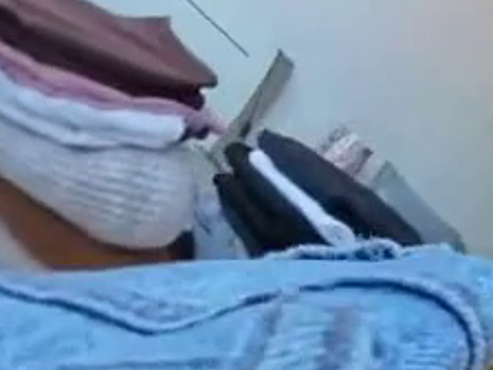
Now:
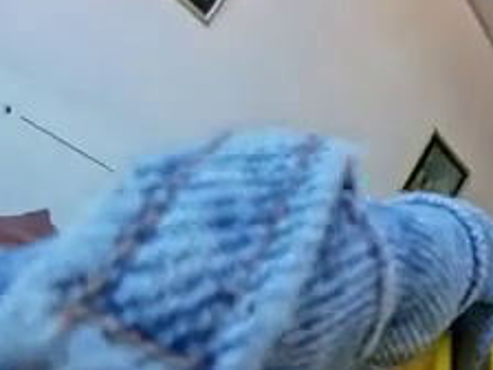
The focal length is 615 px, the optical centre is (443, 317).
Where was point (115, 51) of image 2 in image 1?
out of view
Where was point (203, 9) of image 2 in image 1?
out of view
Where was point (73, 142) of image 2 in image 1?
out of view
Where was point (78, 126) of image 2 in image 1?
out of view
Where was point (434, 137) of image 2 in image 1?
out of view
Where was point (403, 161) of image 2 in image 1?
out of view
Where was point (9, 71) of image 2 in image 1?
out of view
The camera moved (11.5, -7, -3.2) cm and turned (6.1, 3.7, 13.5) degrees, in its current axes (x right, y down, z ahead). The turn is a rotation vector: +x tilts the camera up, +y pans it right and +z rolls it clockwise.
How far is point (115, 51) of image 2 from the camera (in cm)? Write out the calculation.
Match in image 1: out of view, so can't triangulate
Estimated depth ≈ 255.2 cm
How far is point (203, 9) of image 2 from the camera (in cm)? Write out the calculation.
Match in image 1: out of view, so can't triangulate
Estimated depth ≈ 281.7 cm
